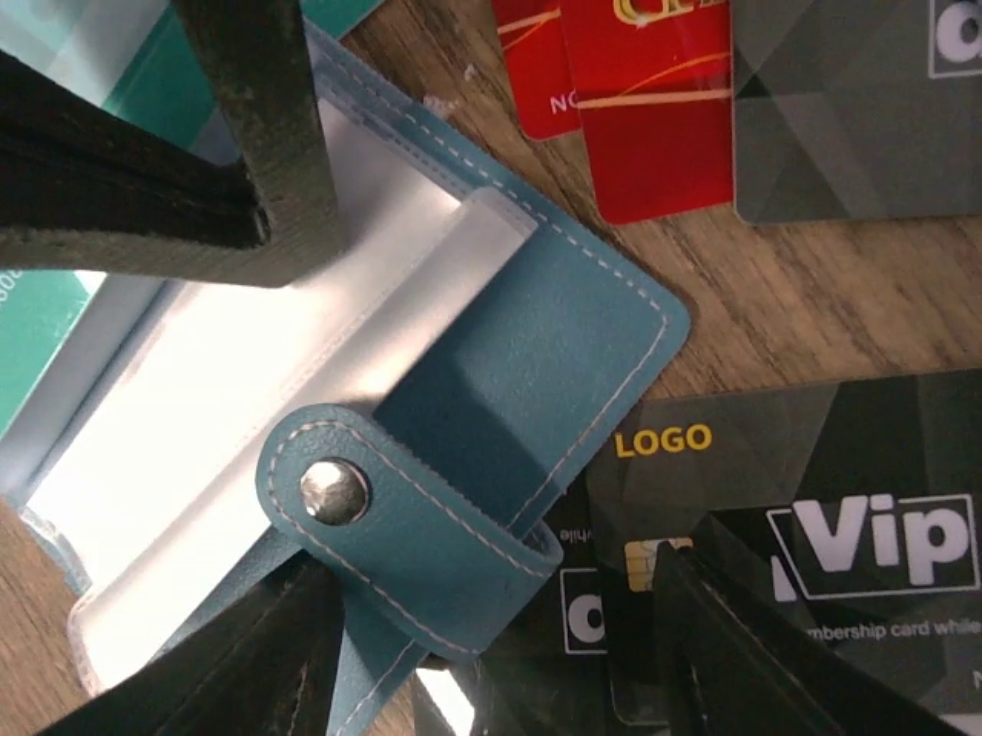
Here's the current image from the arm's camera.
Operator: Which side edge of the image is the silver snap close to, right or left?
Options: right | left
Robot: left
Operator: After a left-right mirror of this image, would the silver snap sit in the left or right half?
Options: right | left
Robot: right
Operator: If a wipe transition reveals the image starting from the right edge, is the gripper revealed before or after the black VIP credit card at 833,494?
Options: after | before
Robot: after
